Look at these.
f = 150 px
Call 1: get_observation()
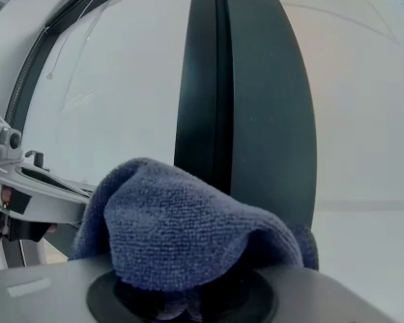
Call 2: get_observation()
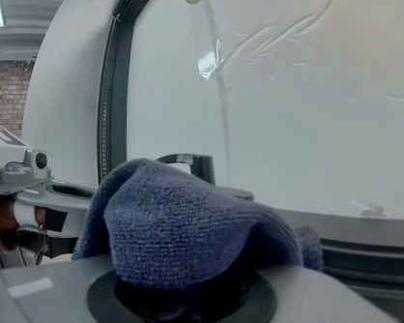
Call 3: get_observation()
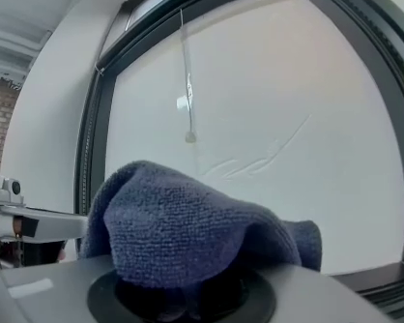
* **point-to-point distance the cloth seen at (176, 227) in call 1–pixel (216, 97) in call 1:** 10.3 cm
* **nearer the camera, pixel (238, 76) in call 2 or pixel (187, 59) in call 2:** Pixel (238, 76) in call 2
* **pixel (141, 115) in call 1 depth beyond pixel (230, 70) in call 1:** 11.4 cm
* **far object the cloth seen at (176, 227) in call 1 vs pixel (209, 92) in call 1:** Pixel (209, 92) in call 1
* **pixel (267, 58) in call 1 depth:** 11.4 cm
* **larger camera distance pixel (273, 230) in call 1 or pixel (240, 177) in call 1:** Pixel (240, 177) in call 1
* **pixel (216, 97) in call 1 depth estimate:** 11.7 cm
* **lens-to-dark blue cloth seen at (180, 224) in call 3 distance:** 5.5 cm
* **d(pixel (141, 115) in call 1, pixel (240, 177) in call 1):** 20.3 cm
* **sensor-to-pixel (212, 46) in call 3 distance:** 34.3 cm
